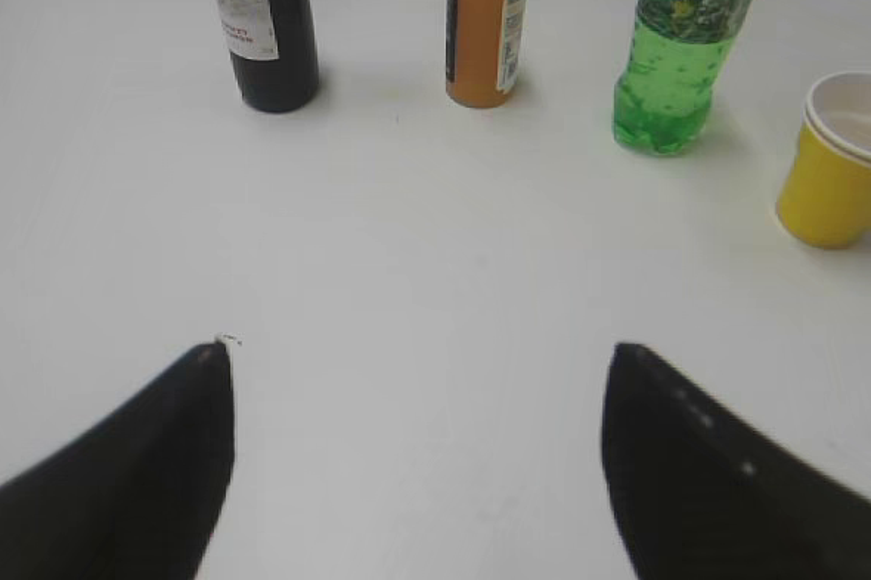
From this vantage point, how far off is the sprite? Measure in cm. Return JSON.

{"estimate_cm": 38.2}

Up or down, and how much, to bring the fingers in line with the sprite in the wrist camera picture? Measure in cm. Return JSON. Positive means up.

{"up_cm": 3.0}

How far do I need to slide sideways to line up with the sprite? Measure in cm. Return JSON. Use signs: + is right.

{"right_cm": 14.5}

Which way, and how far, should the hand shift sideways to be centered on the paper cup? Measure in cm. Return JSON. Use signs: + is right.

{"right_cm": 21.7}

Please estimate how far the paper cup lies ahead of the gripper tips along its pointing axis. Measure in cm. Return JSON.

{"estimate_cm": 26.1}

